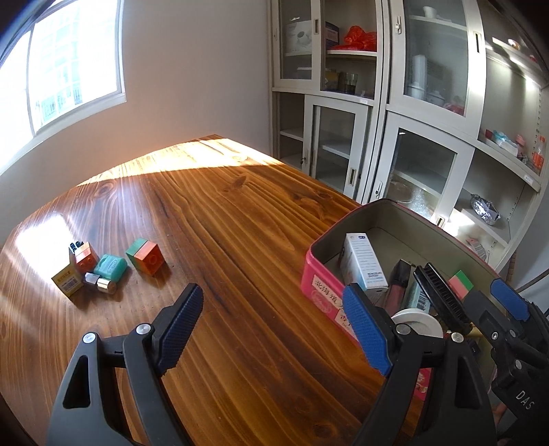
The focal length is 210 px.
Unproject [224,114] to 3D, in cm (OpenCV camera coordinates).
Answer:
(-30.1, -74.2, 120.3)

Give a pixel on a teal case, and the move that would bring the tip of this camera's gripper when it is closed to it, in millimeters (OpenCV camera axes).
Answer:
[111,267], offset (-215, 17, 90)

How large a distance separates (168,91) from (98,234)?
3.406ft

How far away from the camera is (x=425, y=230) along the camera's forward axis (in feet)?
0.78

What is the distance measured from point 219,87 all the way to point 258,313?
1338mm

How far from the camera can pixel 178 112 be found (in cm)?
102.3

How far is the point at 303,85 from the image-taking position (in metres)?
1.03

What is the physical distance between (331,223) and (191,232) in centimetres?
21.3

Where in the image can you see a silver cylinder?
[101, 283]

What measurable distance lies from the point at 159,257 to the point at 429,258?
0.38 m

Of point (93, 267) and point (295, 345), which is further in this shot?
point (93, 267)

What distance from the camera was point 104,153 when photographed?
2.829 ft

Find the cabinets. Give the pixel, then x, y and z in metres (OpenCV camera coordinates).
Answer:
(395, 103), at (0.540, -0.550, 0.682)

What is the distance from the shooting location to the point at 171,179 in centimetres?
44.3

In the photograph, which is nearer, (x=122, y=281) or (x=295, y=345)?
(x=295, y=345)

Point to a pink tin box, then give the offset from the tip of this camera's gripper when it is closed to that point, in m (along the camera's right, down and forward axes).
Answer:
(321, 274), offset (0.044, 0.005, 0.049)

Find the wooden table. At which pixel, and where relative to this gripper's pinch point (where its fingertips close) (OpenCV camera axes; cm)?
[261, 247], offset (-1.3, -1.1, 14.9)

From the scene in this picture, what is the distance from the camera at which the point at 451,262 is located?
214 mm

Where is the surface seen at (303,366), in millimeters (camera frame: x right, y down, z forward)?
(30, 124, 160)

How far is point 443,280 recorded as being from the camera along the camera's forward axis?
0.17m

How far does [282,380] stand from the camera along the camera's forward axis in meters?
0.15

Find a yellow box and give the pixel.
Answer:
[67, 279]

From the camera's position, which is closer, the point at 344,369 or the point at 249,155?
the point at 344,369
